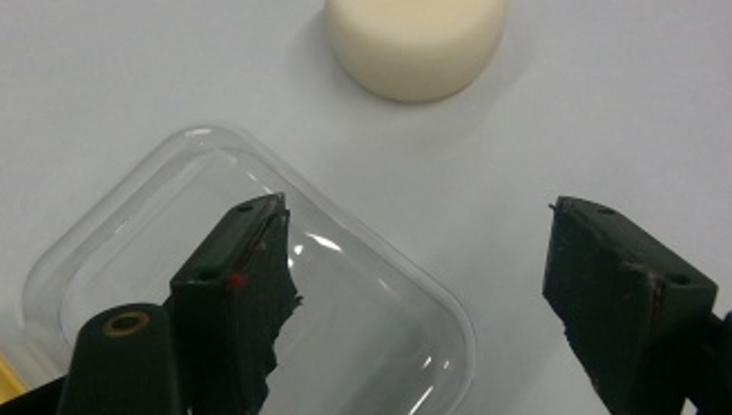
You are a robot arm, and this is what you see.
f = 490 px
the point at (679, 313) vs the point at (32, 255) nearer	the point at (679, 313)
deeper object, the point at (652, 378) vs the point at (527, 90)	the point at (527, 90)
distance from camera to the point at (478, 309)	16 centimetres
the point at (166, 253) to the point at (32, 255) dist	5 centimetres
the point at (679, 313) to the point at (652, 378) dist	1 centimetre
